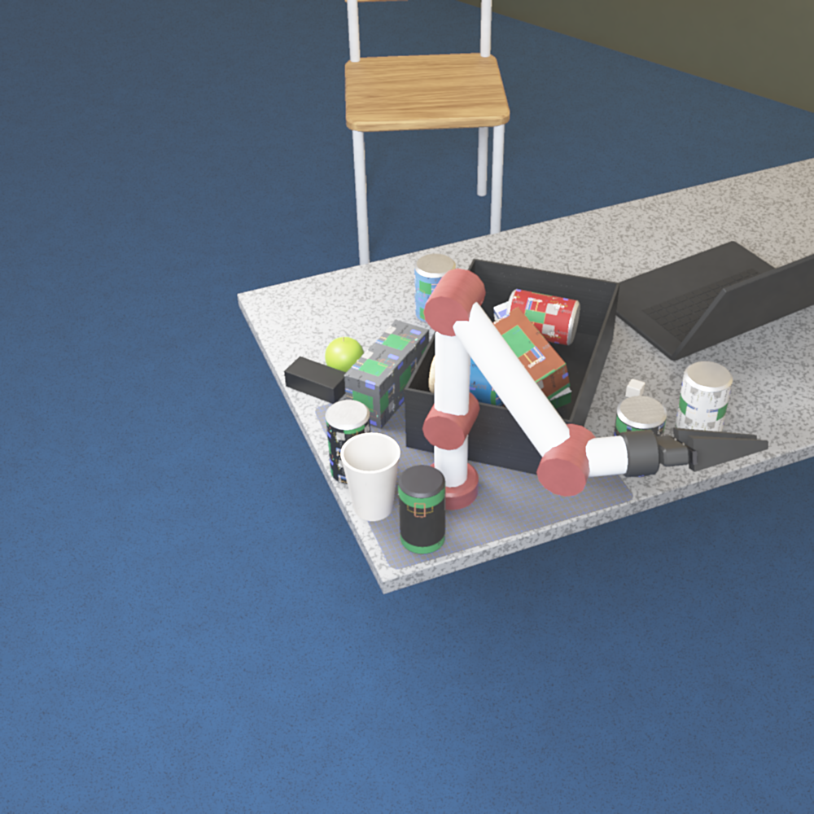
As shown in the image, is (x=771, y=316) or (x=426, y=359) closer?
(x=426, y=359)

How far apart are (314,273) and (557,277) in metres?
1.444

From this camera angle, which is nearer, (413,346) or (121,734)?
(413,346)

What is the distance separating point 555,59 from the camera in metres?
4.419

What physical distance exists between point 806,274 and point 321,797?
123.8 centimetres

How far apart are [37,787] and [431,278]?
115.9 centimetres

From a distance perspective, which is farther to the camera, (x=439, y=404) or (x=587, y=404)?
(x=587, y=404)

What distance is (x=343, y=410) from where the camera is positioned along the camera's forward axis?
171.7cm

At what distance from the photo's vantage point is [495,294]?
2.056 metres

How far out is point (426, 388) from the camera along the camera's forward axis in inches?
73.50

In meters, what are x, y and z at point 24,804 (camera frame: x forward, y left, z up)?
(2.051, 0.684, -0.710)

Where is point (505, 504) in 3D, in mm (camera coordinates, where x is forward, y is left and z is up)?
(1732, -149, -147)

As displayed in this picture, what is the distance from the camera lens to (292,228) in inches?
138.49

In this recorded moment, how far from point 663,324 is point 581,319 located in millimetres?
149

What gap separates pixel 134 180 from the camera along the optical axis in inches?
148.20

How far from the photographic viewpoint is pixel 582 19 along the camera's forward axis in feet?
14.771

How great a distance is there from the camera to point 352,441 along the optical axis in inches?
66.32
